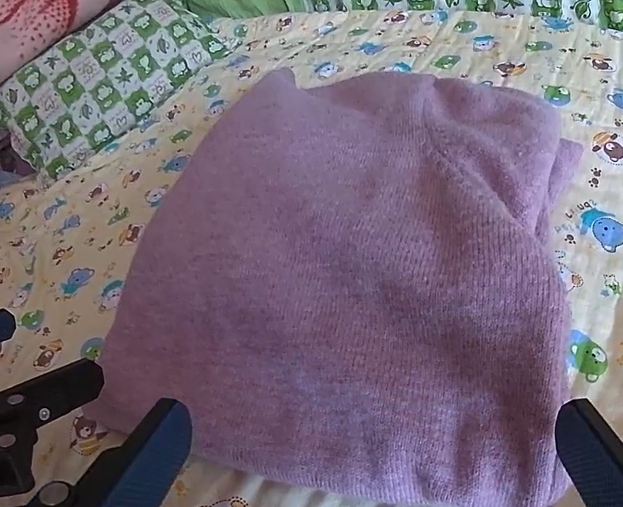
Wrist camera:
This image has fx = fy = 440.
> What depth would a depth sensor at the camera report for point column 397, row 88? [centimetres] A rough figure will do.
28 centimeters
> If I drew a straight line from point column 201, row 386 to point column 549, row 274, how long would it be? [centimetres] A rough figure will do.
14 centimeters
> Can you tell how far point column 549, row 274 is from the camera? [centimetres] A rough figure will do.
13 centimeters
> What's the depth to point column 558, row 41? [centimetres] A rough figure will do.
33 centimeters
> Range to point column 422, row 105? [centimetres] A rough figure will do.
25 centimeters
